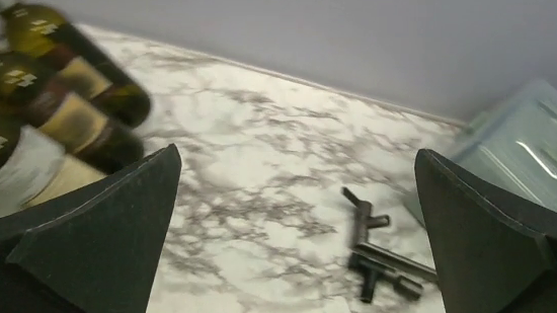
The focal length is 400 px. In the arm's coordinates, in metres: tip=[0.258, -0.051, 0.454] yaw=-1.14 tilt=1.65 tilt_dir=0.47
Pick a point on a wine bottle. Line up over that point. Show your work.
Wine bottle: at (31, 170)
Where the gripper would land: below the image
Gap right in the image ~ -0.165 m
Gap up in the image ~ 0.130 m
Image right, in the arm's axes = (cos(yaw), sin(yaw)) = (cos(-1.14), sin(-1.14)) = (0.418, -0.909)
Image up, in the arm's axes = (-sin(yaw), cos(yaw)) = (0.909, 0.418)
Move = gap right * image right + gap up * image up = -0.165 * (0.418, -0.909) + 0.130 * (0.909, 0.418) = (0.049, 0.204) m
Goal = tip + move = (0.258, -0.051) + (0.049, 0.204) = (0.307, 0.153) m
Length of the move = sqrt(0.049**2 + 0.204**2) = 0.210 m
Lined up already (within 0.02 m)? 0.210 >= 0.02, so no
